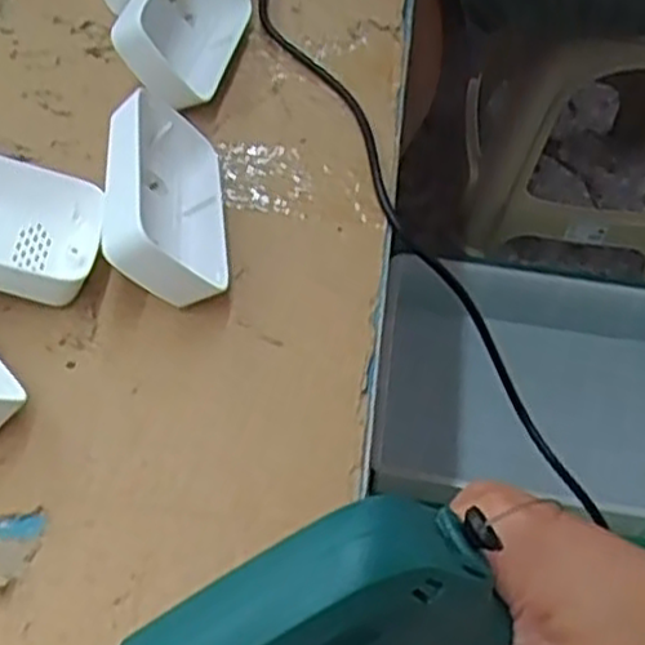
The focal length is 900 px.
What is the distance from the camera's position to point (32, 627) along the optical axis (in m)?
0.321

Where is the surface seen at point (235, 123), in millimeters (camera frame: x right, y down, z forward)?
(-45, -104, 468)

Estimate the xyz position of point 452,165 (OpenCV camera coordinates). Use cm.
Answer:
(18.7, -22.7, 130.4)

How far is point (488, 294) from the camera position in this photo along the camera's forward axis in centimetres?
125.5

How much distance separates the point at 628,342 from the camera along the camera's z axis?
4.166 feet

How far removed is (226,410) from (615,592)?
171 millimetres

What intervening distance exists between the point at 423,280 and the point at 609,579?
96.3cm

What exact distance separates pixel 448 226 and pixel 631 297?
0.950ft

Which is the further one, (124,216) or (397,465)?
(397,465)

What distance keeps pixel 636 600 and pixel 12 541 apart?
0.723 ft

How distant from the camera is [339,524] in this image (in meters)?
0.221

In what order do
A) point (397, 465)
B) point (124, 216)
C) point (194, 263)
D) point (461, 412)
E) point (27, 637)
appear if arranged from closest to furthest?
1. point (27, 637)
2. point (124, 216)
3. point (194, 263)
4. point (397, 465)
5. point (461, 412)

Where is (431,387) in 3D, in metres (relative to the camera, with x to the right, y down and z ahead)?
(0.149, 0.089, 1.241)

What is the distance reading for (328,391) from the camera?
15.07 inches

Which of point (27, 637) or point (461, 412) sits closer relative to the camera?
point (27, 637)

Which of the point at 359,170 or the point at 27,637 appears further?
the point at 359,170

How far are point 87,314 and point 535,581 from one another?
0.736 feet

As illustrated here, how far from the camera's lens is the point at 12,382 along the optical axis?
1.185 feet

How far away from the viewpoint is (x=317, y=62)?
494 mm

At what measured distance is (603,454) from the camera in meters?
1.239

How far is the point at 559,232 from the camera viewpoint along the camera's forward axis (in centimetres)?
129.6

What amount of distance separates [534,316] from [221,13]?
87.0cm

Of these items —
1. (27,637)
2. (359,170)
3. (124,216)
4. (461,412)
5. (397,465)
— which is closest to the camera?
(27,637)
